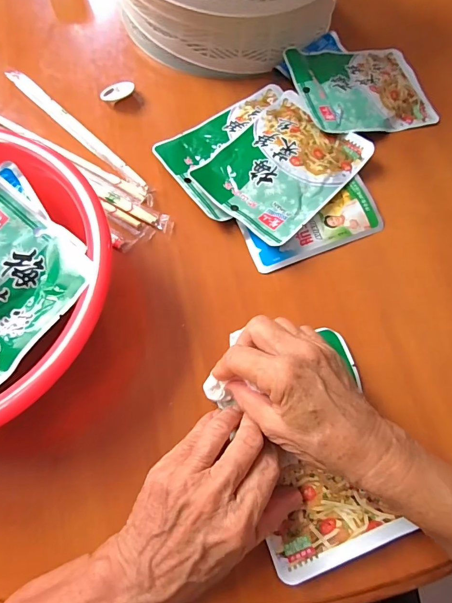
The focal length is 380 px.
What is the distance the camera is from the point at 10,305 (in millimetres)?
255

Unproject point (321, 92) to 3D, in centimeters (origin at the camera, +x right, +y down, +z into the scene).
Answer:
(9.6, -21.0, 37.9)

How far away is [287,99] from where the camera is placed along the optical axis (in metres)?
0.385

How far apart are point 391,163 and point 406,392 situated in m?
0.225

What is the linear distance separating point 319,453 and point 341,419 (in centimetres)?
2.4

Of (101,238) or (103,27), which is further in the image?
(103,27)

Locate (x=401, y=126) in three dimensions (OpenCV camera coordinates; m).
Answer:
(0.185, -0.185, 0.395)

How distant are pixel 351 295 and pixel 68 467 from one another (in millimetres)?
261

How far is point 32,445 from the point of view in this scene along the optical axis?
0.286m

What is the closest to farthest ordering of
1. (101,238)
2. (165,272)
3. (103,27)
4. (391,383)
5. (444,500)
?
(444,500)
(101,238)
(391,383)
(165,272)
(103,27)

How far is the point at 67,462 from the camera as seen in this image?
28.3cm

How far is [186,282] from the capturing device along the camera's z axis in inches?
13.00

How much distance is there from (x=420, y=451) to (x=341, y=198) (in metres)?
0.224

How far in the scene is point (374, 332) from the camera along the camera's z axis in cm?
31.4

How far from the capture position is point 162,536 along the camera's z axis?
22.5 cm

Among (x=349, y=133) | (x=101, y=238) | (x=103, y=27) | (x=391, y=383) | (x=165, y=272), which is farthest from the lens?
(x=103, y=27)

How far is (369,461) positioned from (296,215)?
0.207 metres

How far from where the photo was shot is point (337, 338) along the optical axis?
309mm

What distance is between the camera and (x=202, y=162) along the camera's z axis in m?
0.364

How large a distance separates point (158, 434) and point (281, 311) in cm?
13.8

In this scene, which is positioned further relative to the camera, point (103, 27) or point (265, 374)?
point (103, 27)

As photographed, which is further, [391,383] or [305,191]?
[305,191]

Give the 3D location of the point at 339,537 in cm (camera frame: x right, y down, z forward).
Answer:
(7.7, 16.0, 25.7)
